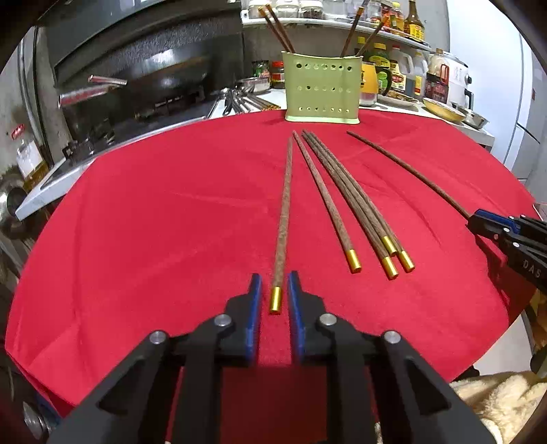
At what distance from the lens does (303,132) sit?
0.301 metres

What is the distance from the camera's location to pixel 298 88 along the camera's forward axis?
0.302m

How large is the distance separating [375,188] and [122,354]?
26.2cm

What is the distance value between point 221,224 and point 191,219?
0.032 metres

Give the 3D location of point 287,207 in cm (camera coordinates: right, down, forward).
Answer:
(1.2, -2.0, 18.1)

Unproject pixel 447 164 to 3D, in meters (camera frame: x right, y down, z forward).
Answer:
(0.276, -0.104, 0.235)

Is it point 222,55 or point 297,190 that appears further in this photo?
point 222,55

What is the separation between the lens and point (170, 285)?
0.135m

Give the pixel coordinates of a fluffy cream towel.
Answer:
(496, 396)

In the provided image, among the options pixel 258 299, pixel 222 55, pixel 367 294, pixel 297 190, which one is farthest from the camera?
pixel 222 55

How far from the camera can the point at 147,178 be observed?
24.9cm

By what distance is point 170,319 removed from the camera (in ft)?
0.384

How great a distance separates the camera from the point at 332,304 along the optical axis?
119 mm

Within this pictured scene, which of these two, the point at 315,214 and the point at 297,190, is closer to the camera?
the point at 315,214

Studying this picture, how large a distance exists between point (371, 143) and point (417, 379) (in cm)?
30.4

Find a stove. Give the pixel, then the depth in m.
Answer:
(108, 141), 0.418 m

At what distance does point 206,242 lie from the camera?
0.161 meters

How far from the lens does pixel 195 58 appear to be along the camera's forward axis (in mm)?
381

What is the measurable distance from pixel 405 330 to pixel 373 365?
0.063m
